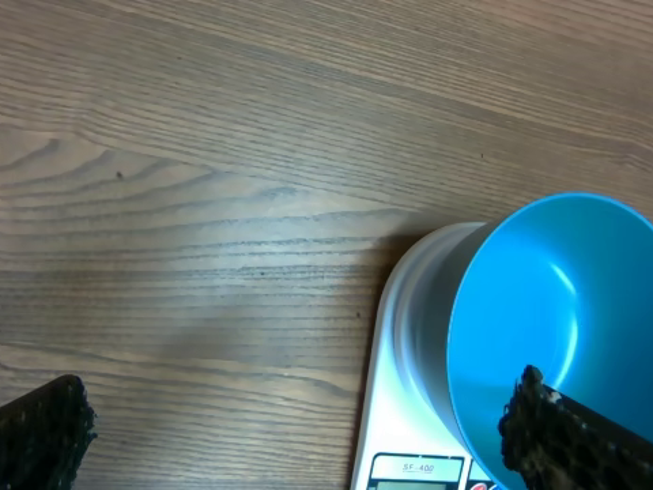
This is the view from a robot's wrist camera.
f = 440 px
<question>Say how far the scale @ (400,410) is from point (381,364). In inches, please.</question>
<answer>1.3 inches.</answer>
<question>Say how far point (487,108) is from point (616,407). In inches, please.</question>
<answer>9.0 inches.</answer>
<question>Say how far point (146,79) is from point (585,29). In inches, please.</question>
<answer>14.6 inches.</answer>
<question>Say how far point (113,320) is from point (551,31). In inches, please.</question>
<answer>16.1 inches.</answer>
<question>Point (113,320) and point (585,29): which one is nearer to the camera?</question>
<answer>Point (113,320).</answer>
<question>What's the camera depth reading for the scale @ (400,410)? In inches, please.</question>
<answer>11.3 inches.</answer>
